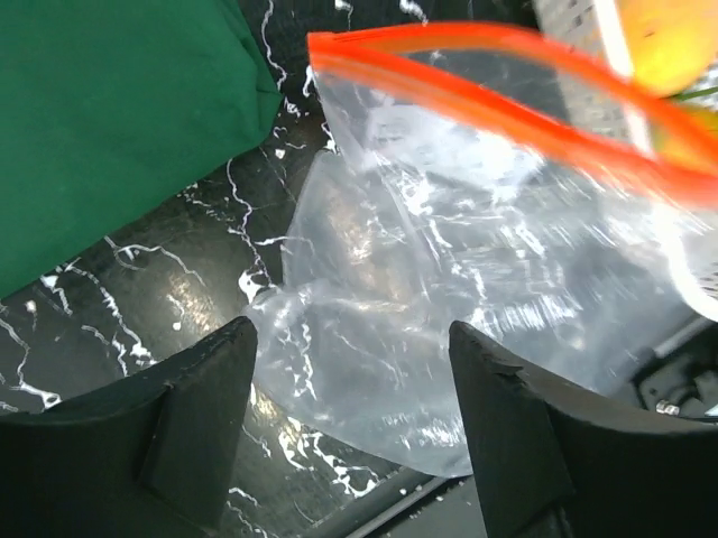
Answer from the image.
Compute the depth of the orange zip strip near (362, 56) in camera coordinates. In millimetres, please. Leave out the unit. Answer: 175
How far must the arm move sideways so the gripper is aligned with the orange zip strip near (362, 56) in millimetres? Answer: right by 2
